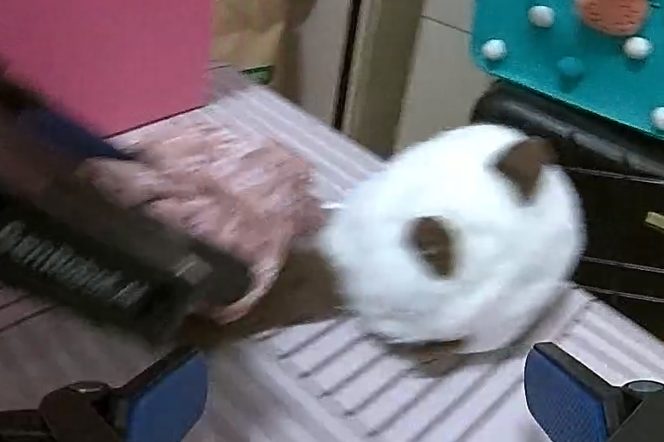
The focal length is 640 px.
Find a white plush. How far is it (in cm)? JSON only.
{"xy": [518, 251], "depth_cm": 18.9}
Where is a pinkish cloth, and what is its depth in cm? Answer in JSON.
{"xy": [237, 193], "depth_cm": 21.0}
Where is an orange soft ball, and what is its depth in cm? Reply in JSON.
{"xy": [609, 3], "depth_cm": 63.1}
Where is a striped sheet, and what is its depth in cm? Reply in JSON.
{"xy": [319, 433], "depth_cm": 18.6}
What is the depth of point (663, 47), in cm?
64.5
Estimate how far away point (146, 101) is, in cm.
30.5
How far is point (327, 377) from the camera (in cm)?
20.5
